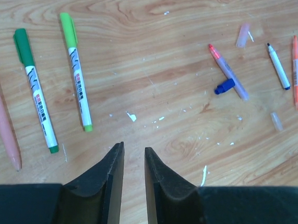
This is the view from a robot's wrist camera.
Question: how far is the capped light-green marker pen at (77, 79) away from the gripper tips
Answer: Close to 129 mm.

